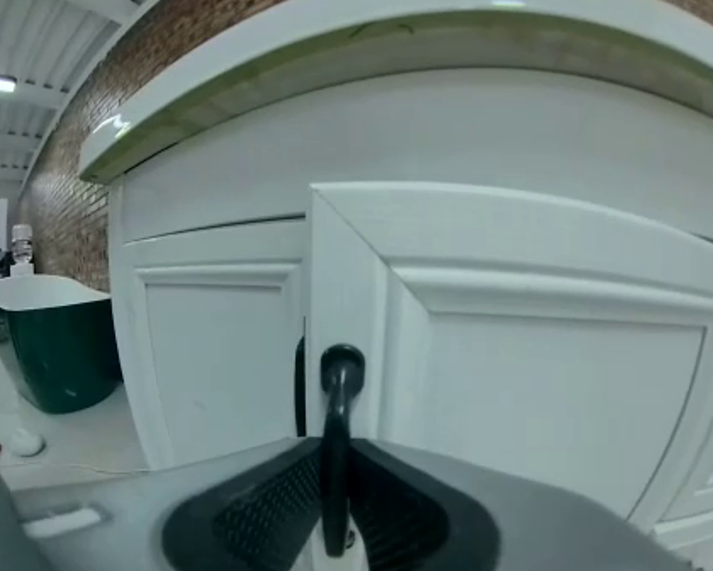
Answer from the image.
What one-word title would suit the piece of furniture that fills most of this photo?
Cabinet

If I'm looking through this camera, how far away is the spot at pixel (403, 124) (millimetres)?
~137 mm.

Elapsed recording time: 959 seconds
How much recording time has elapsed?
The elapsed recording time is 959 seconds.

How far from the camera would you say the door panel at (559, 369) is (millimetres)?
~120 mm.

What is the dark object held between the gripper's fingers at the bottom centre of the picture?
A door handle

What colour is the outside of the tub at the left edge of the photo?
Dark green

